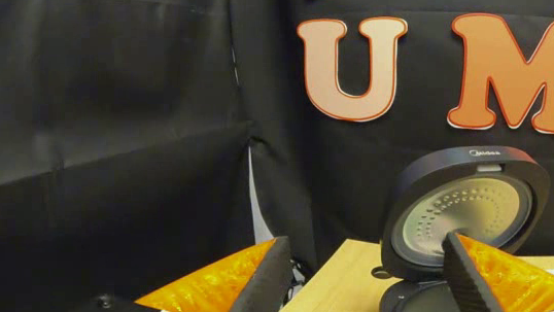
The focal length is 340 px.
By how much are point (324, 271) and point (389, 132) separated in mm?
448

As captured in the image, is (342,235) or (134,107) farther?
(342,235)

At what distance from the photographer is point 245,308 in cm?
10.4

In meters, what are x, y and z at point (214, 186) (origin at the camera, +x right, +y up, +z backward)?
(-0.193, -0.110, -0.998)

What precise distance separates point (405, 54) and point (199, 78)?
577mm

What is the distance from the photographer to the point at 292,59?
0.97 meters

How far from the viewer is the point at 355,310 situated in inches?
24.01

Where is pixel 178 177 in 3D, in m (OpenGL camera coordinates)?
(-0.269, -0.073, -0.871)

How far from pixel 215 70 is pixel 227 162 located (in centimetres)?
31.9

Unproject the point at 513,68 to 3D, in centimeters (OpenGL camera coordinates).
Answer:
(53.3, 21.3, -58.1)

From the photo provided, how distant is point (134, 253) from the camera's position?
75.6 cm

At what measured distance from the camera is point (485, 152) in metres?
0.33

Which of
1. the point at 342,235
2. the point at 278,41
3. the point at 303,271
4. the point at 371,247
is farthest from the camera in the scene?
the point at 303,271

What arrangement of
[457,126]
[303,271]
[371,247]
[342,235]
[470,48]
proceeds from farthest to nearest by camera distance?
1. [303,271]
2. [342,235]
3. [371,247]
4. [457,126]
5. [470,48]

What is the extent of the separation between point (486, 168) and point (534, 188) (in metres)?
0.09

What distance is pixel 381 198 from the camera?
3.012 feet

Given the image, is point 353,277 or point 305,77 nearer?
point 353,277

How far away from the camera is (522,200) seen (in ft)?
1.14

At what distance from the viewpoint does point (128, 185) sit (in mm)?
733

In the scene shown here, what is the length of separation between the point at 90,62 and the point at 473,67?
0.88 m

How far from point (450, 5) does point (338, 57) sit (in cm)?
34.3

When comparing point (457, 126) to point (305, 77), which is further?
point (305, 77)

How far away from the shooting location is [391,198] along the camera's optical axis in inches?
14.74
